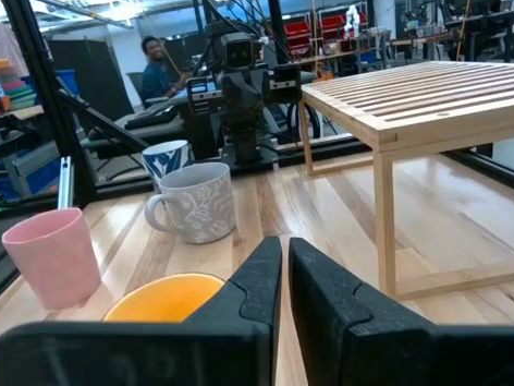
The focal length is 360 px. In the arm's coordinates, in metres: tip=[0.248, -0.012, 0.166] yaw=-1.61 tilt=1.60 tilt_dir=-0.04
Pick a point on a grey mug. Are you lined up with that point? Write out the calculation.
Grey mug: pixel (195, 188)
Going straight down, the gripper lands: below the picture
Gap right in the picture: about -0.099 m
Gap up in the picture: about 0.344 m
Picture right, in the arm's axes = (cos(yaw), sin(yaw)) = (cos(-1.61), sin(-1.61)) = (-0.039, -0.999)
Picture up, in the arm's axes = (-sin(yaw), cos(yaw)) = (0.999, -0.039)
Move = gap right * picture right + gap up * picture up = -0.099 * (-0.039, -0.999) + 0.344 * (0.999, -0.039) = (0.348, 0.085) m
Goal = tip + move = (0.248, -0.012) + (0.348, 0.085) = (0.596, 0.073) m
Distance to move = sqrt(0.348^2 + 0.085^2) = 0.358 m
Lined up (within 0.02 m)? 0.358 >= 0.02, so no
